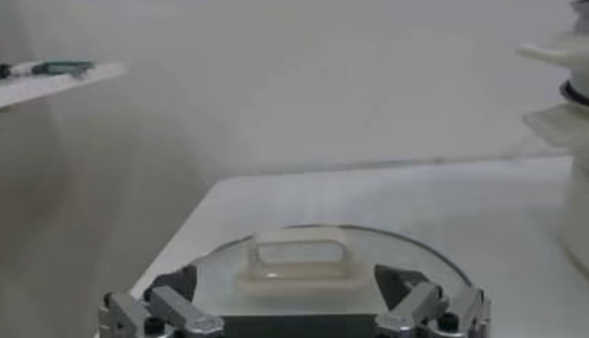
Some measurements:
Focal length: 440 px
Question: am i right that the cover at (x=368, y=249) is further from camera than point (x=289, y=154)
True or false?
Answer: false

